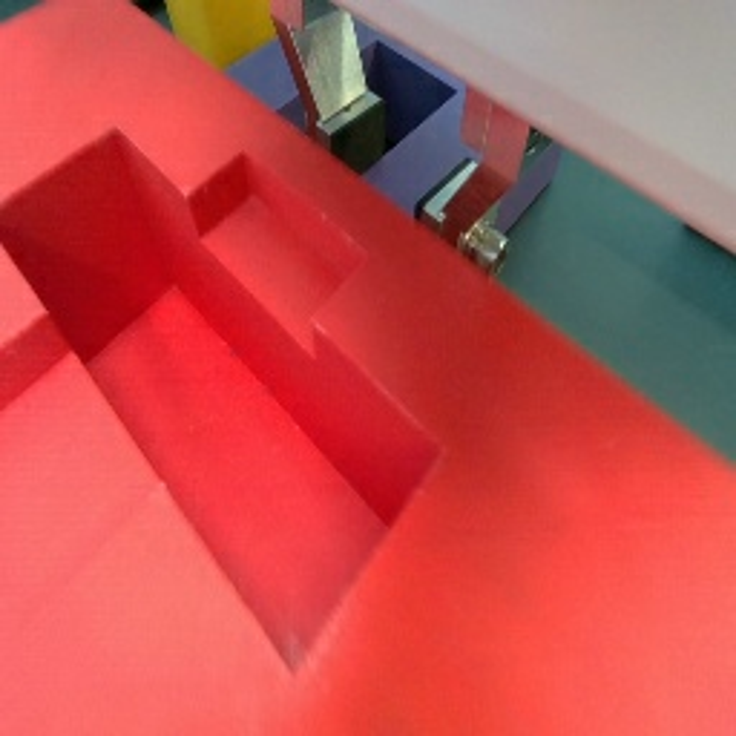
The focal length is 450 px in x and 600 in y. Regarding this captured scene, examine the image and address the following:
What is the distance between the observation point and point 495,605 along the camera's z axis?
0.210ft

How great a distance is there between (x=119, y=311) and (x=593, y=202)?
179 mm

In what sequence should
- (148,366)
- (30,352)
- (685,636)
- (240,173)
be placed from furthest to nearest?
(148,366)
(240,173)
(30,352)
(685,636)

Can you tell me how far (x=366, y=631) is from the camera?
0.207 ft

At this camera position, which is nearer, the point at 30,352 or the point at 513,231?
the point at 30,352

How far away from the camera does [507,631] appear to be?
63 mm

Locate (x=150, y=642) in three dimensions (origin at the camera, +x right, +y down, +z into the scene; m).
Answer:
(-0.029, 0.029, 0.063)

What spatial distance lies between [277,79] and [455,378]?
12.4cm

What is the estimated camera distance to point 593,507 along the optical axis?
0.230 feet

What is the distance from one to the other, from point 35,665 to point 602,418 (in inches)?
3.58

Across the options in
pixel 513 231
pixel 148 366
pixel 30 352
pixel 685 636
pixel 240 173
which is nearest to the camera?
pixel 685 636

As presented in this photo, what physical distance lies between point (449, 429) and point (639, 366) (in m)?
0.104

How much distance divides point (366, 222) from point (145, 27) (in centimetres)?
9.5

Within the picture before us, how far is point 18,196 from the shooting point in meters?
0.106

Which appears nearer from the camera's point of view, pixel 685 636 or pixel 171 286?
pixel 685 636

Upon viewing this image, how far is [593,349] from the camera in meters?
0.149

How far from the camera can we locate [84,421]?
8.9cm

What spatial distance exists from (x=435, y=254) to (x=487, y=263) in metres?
0.021

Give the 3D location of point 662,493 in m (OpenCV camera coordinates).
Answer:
(0.048, 0.015, 0.071)

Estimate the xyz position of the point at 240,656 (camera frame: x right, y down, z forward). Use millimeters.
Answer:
(-16, 30, 62)

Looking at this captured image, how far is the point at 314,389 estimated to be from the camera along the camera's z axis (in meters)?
0.105

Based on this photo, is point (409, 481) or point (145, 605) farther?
point (409, 481)

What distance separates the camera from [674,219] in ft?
0.577
